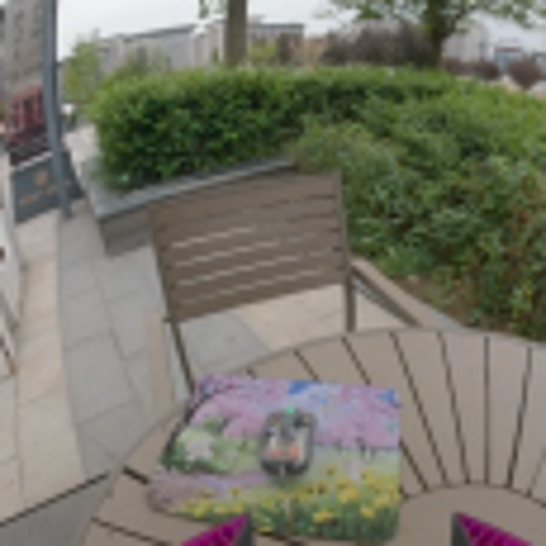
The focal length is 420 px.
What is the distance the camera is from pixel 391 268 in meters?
2.391

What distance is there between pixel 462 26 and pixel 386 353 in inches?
263.63

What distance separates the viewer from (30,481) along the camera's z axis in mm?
1288

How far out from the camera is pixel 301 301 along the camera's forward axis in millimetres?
2203

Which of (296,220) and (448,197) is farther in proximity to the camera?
(448,197)

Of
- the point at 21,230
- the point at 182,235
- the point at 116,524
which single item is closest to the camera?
the point at 116,524

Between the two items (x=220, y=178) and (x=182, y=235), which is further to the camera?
(x=220, y=178)

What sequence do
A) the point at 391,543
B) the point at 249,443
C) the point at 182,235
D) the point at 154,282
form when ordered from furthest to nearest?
the point at 154,282 → the point at 182,235 → the point at 249,443 → the point at 391,543

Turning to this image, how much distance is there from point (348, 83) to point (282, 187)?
121.45 inches

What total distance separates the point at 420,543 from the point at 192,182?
317.8 centimetres

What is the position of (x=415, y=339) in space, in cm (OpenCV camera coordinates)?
(21.4, 9.7, 59.6)

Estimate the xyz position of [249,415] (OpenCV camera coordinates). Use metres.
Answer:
(-0.033, 0.173, 0.493)

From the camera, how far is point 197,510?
37.3 centimetres

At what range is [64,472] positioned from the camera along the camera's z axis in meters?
1.332

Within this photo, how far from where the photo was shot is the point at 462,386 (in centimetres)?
49.4

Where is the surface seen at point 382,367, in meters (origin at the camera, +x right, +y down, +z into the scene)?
(0.149, 0.129, 0.545)

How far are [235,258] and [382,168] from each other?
167.7cm

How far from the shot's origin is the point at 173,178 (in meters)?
3.352

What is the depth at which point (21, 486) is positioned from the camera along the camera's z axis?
1.267 meters

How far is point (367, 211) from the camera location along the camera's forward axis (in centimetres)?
252.2

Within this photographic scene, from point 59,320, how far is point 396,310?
213.1 cm

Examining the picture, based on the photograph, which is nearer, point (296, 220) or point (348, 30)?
point (296, 220)

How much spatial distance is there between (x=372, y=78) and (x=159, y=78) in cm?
195.8
